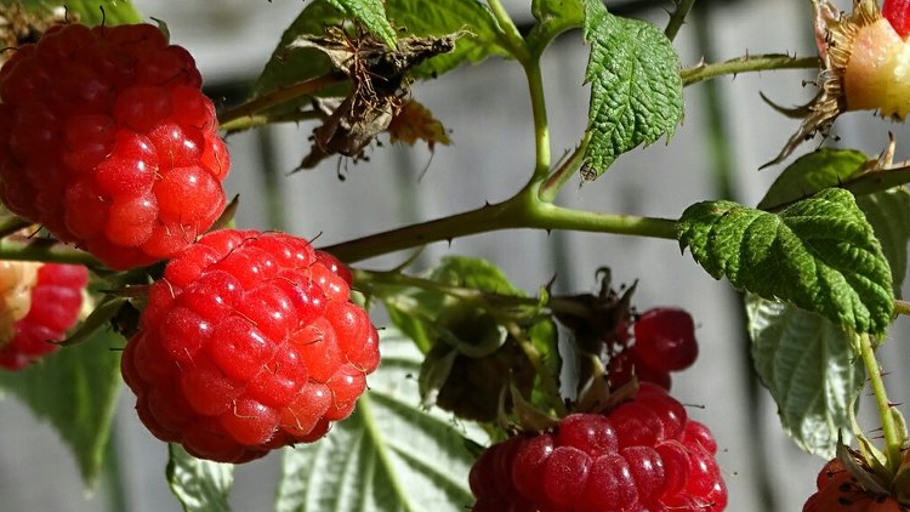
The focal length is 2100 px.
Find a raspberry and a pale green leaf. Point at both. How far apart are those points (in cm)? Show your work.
Raspberry: at (250, 346), depth ≈ 16.3 cm
Pale green leaf: at (797, 256), depth ≈ 15.7 cm
Difference across the image ≈ 4.2 cm
Depth difference = 16.3 - 15.7 = 0.6 cm
Total distance = √(difference across the image² + depth difference²) = √(4.2² + 0.6²) = 4.2 cm
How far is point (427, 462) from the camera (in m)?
0.24
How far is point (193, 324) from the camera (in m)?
0.16
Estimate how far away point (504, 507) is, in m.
0.19
